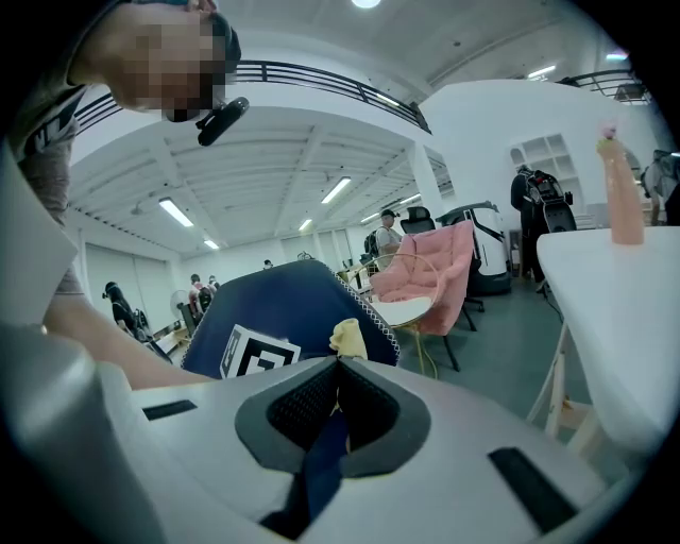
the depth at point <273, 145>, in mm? around 1797 millimetres
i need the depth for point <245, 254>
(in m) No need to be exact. around 4.67 metres
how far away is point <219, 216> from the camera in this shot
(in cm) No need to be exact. around 317 centimetres
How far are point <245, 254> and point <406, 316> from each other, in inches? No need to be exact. around 206 inches
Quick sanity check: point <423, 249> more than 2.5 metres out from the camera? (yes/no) no
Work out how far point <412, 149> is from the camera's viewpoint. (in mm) around 2100 millimetres
